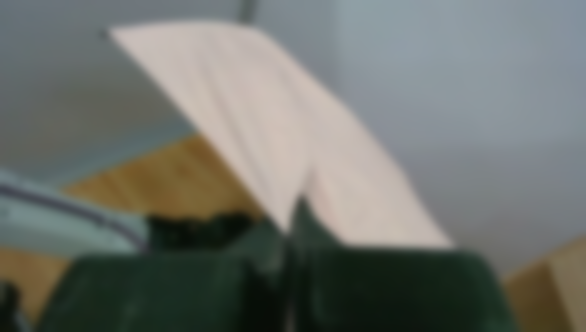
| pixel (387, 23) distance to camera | 66.1 cm |
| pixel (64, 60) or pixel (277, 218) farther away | Pixel (64, 60) |
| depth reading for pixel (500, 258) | 71.7 cm |
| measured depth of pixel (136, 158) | 83.6 cm |
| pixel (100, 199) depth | 71.8 cm |
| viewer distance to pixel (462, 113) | 64.4 cm |
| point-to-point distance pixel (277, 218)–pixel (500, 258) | 83.0 cm |
